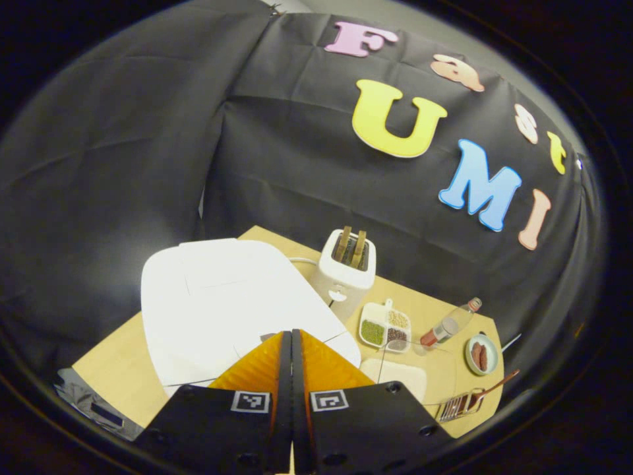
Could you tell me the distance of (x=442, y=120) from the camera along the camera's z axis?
0.599m

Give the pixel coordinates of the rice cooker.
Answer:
(223, 303)

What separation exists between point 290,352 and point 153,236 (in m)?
0.910

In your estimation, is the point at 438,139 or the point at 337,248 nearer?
the point at 337,248

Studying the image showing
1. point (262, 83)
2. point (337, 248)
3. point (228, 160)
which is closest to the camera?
point (337, 248)

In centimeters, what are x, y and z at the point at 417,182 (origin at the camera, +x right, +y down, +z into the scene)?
(40.8, -24.5, 74.3)

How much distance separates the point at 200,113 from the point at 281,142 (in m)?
0.372

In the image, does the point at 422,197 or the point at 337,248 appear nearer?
the point at 337,248

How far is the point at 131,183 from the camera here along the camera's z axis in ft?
1.660

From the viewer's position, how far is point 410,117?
0.637 meters

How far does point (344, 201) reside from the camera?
0.843 metres

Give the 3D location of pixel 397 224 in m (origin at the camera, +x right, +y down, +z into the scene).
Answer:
(0.342, -0.061, 0.834)

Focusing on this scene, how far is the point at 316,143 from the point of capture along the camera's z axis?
29.65 inches

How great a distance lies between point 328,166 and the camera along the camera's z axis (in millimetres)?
789

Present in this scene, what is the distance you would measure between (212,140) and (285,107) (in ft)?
1.158

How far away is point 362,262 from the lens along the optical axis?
1.747ft

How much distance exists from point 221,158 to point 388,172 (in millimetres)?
734

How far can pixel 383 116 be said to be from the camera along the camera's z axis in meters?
0.656
